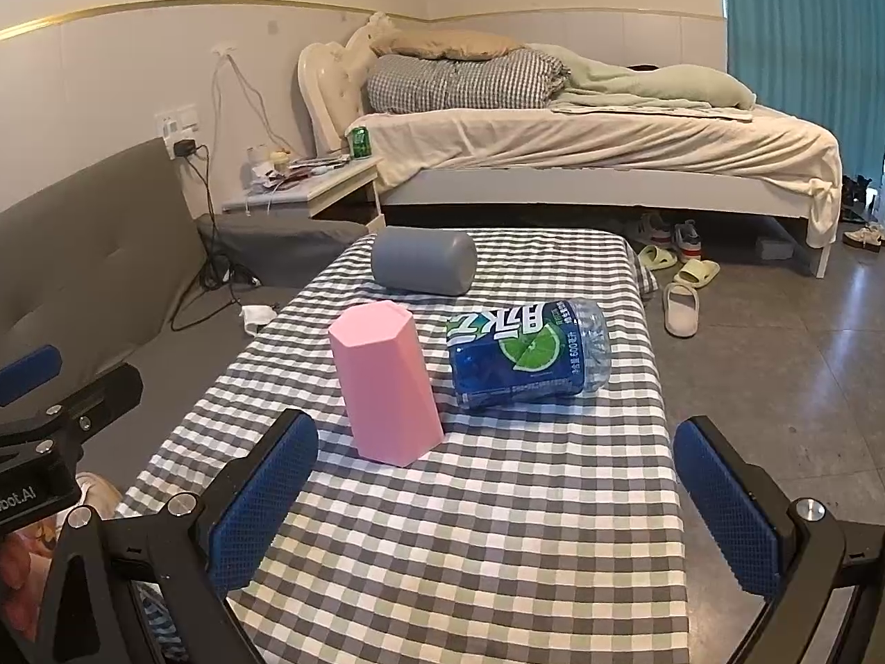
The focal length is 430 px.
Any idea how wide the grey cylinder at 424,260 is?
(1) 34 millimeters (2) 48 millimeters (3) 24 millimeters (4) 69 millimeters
(4) 69 millimeters
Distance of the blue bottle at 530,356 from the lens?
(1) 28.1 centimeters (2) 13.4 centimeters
(1) 28.1 centimeters
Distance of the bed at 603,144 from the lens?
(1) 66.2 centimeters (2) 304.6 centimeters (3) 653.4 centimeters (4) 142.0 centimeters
(4) 142.0 centimeters
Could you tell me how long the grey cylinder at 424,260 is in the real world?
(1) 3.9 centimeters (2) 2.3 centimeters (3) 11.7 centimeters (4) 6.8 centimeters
(3) 11.7 centimeters
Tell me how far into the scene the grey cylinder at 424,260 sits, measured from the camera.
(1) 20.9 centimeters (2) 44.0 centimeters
(2) 44.0 centimeters
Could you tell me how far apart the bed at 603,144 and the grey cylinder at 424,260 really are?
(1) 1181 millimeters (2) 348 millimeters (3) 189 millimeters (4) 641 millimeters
(1) 1181 millimeters
